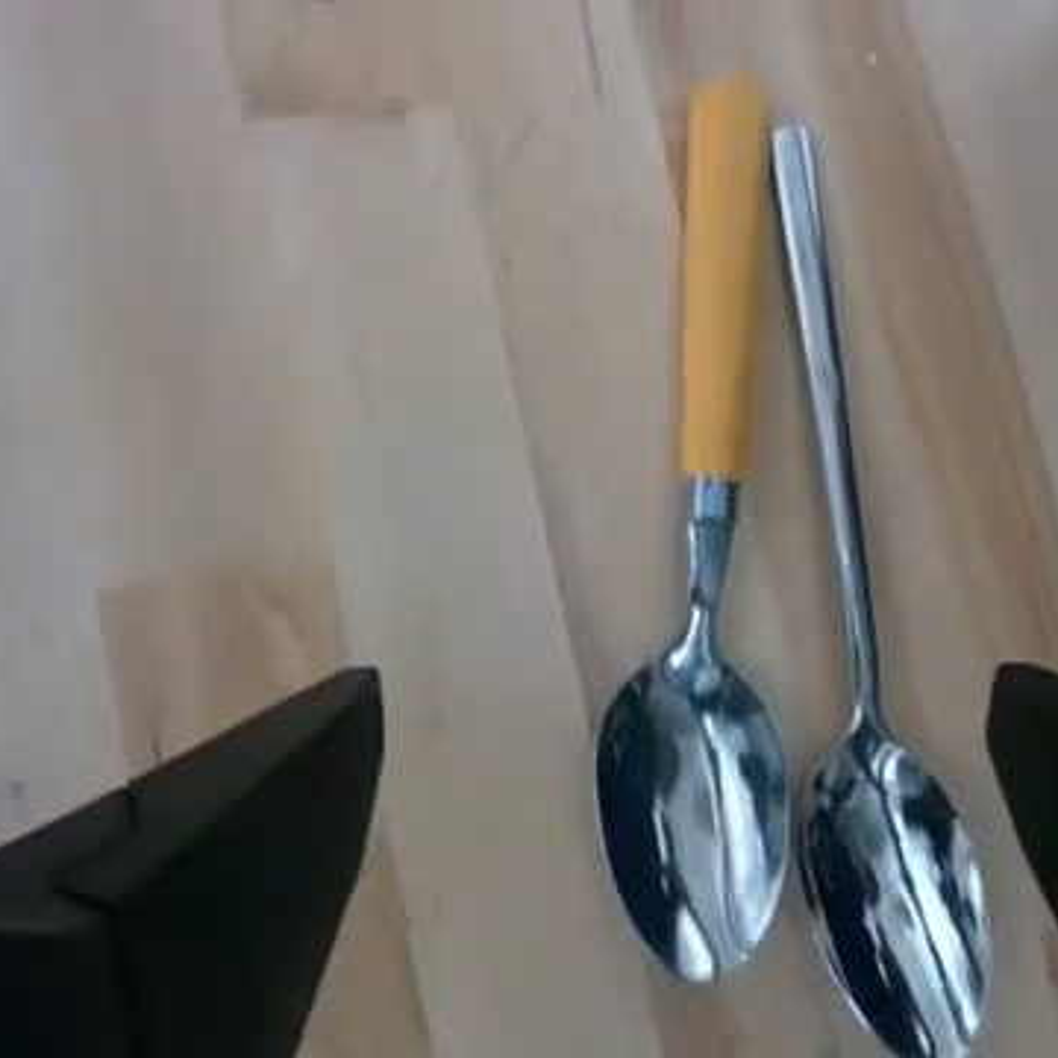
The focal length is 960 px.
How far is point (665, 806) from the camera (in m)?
0.18
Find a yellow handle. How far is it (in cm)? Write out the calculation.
Position in the image: (727, 136)
Edge pixels: (683, 276), (759, 280)
Span in the image = sqrt((759 - 683)**2 + (280 - 276)**2) = 76 px
Real span ~ 1.8 cm
Distance from the camera = focal length * real span / span in the image = 960 * 1.8 / 76 = 22.7 cm
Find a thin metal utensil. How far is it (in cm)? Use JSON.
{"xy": [883, 850], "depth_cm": 18.7}
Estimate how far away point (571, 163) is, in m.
0.21
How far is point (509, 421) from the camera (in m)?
0.20
